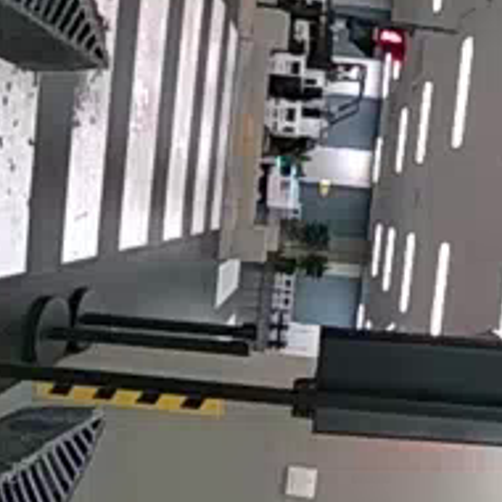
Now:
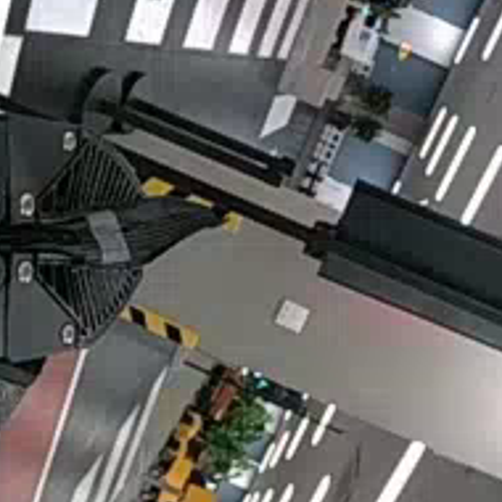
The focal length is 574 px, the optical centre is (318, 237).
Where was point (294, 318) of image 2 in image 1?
[304, 482]
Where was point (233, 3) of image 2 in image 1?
[156, 197]
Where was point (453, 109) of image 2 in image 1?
[387, 223]
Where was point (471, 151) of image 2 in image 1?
[418, 257]
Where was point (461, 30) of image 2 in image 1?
[369, 152]
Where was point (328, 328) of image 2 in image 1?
[341, 482]
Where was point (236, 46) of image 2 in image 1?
[169, 232]
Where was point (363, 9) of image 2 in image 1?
[276, 162]
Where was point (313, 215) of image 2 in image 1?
[290, 374]
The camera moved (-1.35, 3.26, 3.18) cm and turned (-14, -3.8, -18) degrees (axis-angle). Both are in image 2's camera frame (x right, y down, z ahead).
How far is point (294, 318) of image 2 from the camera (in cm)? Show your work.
Same point in image 1: (304, 482)
Lens distortion: small
Without the rotation = (304, 482) rotated by (14, 3.8, 18) degrees = (292, 322)
Shift in y = 322 − 318 = 4 px, too small to triangulate
Depth by eye ≈ 247.0 cm
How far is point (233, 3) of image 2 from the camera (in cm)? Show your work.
Same point in image 1: (156, 197)
Lens distortion: small
Without the rotation = (156, 197) rotated by (14, 3.8, 18) degrees = (231, 9)
Shift in y = 9 − 3 = 6 px, too small to triangulate
Depth by eye ≈ 347.9 cm
